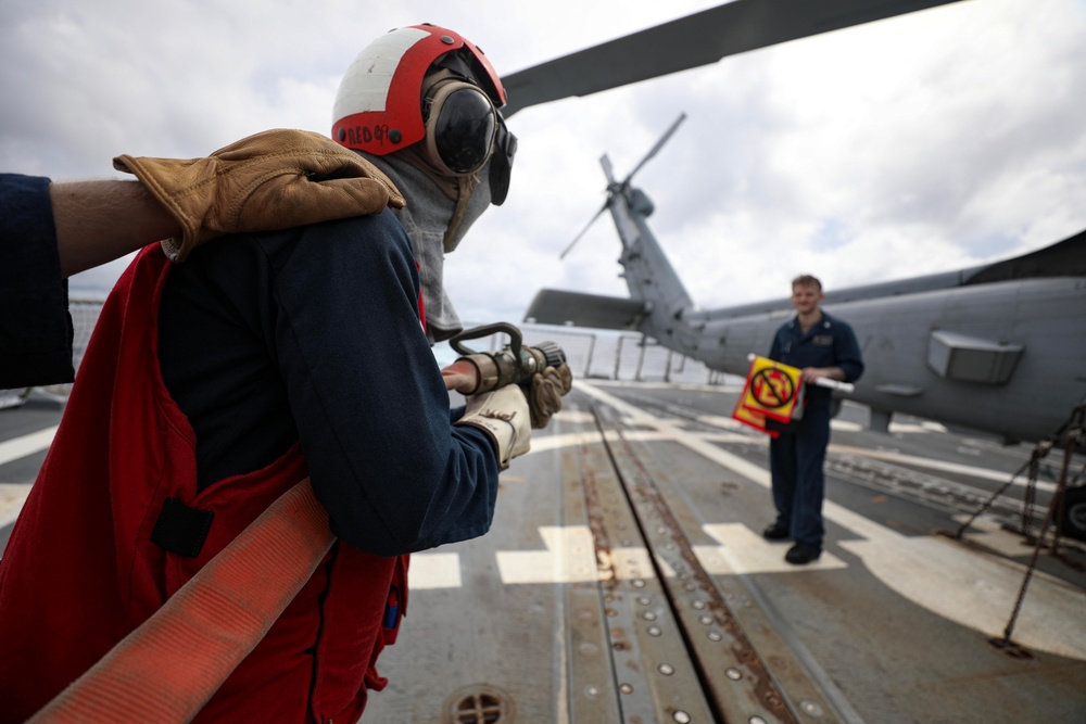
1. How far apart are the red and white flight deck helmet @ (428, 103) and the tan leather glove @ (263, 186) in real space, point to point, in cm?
~28.6 cm
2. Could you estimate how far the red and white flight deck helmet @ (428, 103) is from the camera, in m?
It's about 0.685 m away.
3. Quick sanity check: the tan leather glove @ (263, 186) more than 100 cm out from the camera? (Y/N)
N
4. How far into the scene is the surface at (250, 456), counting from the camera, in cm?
Around 52.7 cm.
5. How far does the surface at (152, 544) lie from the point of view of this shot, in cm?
About 49.4 cm.
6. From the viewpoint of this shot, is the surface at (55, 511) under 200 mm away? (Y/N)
N
